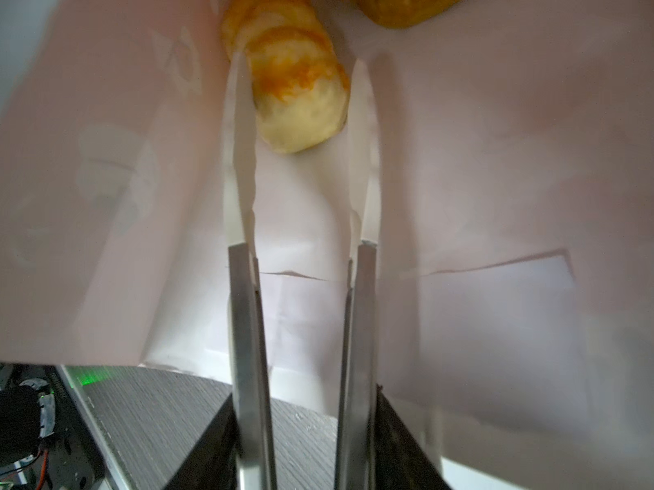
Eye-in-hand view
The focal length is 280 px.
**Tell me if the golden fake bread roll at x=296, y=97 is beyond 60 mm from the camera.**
yes

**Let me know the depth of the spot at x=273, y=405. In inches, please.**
about 7.5 in

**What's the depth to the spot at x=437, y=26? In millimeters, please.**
about 159 mm

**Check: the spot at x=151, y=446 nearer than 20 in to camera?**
yes

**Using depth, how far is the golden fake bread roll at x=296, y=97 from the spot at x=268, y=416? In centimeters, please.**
about 13.3 cm

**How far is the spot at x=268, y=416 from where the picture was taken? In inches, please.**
about 3.2 in

